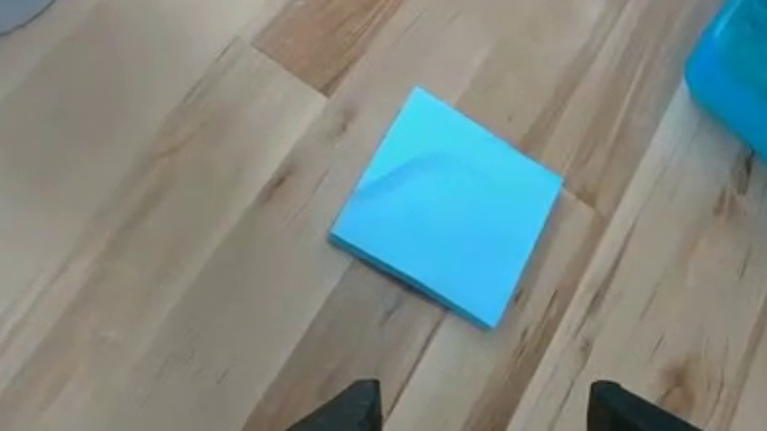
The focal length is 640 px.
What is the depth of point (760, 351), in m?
0.306
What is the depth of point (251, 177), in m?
0.249
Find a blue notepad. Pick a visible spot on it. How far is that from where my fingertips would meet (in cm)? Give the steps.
Where the fingertips would meet: pixel (497, 415), depth ≈ 11.0 cm
Blue notepad: pixel (449, 200), depth ≈ 26.3 cm
Ahead = object depth - fingertip depth = 26.3 - 11.0 = 15.3 cm
Right of the fingertips ≈ -0.6 cm
Down from the fingertips ≈ -6.2 cm
Straight-line distance = sqrt(ahead^2 + right^2 + down^2) = sqrt(15.3^2 + (-0.6)^2 + (-6.2)^2) = 16.5 cm
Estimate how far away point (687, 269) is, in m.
0.302
